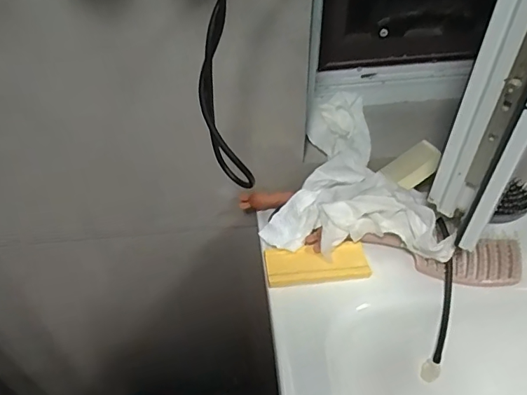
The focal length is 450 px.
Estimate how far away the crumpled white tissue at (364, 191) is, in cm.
62.7
